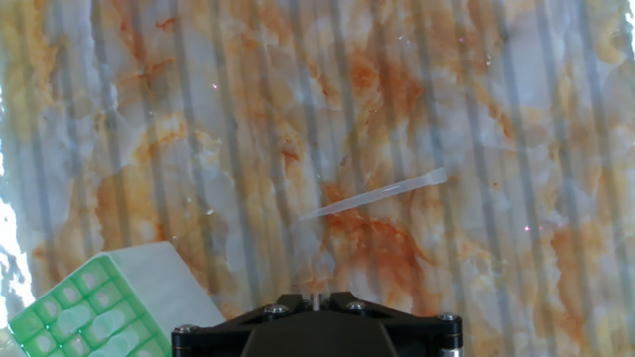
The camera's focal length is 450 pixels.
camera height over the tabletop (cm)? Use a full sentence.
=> The camera is 45 cm above the tabletop.
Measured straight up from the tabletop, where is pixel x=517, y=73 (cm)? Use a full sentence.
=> Pixel x=517, y=73 is 0 cm above the tabletop.
